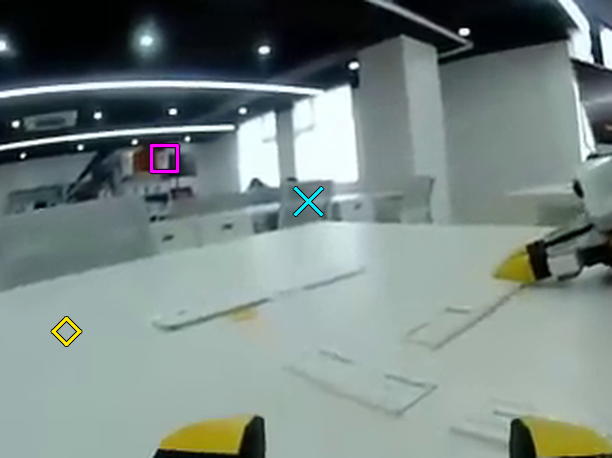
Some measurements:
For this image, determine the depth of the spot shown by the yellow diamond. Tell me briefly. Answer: Close to 1.6 ft.
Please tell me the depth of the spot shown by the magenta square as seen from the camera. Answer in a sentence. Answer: The camera is 19.1 ft from the spot shown by the magenta square.
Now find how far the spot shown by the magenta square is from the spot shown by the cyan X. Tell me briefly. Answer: Roughly 12.9 ft in a straight line.
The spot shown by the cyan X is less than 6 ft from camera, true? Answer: No.
